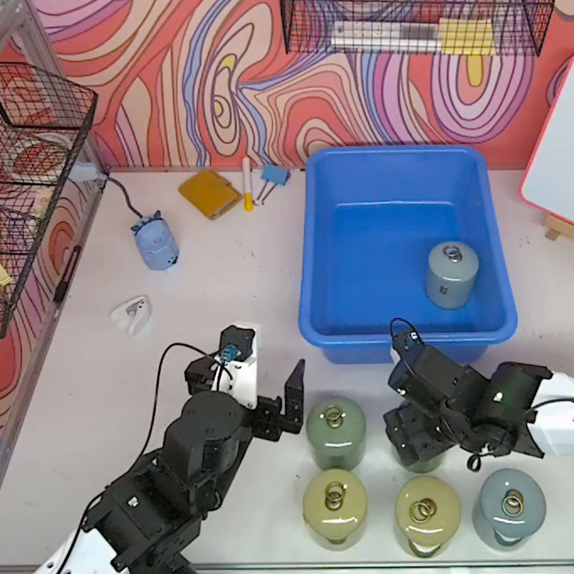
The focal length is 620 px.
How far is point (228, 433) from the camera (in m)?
0.569
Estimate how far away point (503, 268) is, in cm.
93.3
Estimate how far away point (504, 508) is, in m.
0.738
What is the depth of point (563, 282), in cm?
105.2
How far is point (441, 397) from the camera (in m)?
0.625
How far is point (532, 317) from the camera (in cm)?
101.1
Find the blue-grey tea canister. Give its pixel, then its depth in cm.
(510, 505), 74.0 cm
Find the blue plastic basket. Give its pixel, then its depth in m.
(371, 220), 1.176 m
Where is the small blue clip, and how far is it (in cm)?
(276, 176), 121.2 cm
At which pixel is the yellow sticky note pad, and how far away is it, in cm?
(208, 190), 118.1 cm
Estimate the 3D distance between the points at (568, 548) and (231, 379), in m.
0.504
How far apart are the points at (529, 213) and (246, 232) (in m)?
0.522
